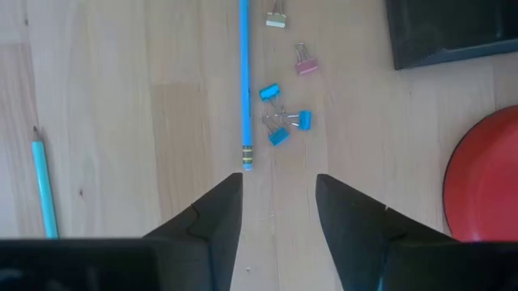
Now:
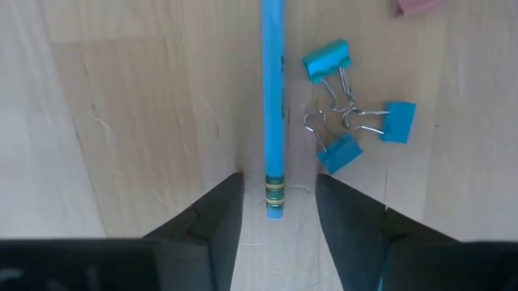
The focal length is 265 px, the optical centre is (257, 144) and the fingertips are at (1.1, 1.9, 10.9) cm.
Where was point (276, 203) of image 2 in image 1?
[248, 159]
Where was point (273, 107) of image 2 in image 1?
[244, 111]
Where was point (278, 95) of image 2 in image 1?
[247, 106]
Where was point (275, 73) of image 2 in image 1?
[246, 96]
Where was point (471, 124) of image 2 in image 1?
[342, 121]
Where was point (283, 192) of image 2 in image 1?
[251, 154]
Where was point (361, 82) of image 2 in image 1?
[286, 102]
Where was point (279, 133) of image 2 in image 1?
[249, 124]
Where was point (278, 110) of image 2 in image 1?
[247, 112]
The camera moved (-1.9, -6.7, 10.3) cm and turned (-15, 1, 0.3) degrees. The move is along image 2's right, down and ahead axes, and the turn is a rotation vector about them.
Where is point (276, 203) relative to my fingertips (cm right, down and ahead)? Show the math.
Match in image 1: (248, 159)
Lens distortion: small
With the camera's turn undone = (248, 159) rotated by (15, -1, -0.3) degrees = (243, 89)
Shift in y = 89 - 203 = -114 px
Pixels from centre = 89 - 144 = -55 px
Depth = (focal length * move down - pixels from centre * move ahead) / shift = (265 * (-6.7) - (-55) * 10.3) / (-114) = (-1775.5 - (-566.5)) / (-114) = -1209 / (-114) = 10.6 cm
Right of the camera = (x - centre x) * depth / focal length = (276 - 257) * 10.6 / 265 = 0.8 cm
Down from the camera = (y - centre y) * depth / focal length = (203 - 144) * 10.6 / 265 = 2.4 cm
From the fingertips = (right, down, depth) - fingertips = (0.8, 2.4, 10.6) - (1.1, 1.9, 10.9) = (-0.3, 0.5, -0.3) cm
Between the fingers? yes
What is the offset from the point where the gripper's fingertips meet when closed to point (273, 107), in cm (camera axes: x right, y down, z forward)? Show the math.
Match in image 1: (244, 111)
Lens distortion: small
With the camera's turn undone = (244, 111) rotated by (15, -1, -0.3) degrees = (238, 36)
Shift in y = 36 - 107 = -71 px
Pixels from centre = 36 - 144 = -108 px
Depth = (focal length * move down - pixels from centre * move ahead) / shift = (265 * (-6.7) - (-108) * 10.3) / (-71) = (-1775.5 - (-1112.4)) / (-71) = -663.1 / (-71) = 9.3 cm
Right of the camera = (x - centre x) * depth / focal length = (273 - 257) * 9.3 / 265 = 0.6 cm
Down from the camera = (y - centre y) * depth / focal length = (107 - 144) * 9.3 / 265 = -1.3 cm
From the fingertips = (right, down, depth) - fingertips = (0.6, -1.3, 9.3) - (1.1, 1.9, 10.9) = (-0.5, -3.2, -1.6) cm
Between the fingers? no
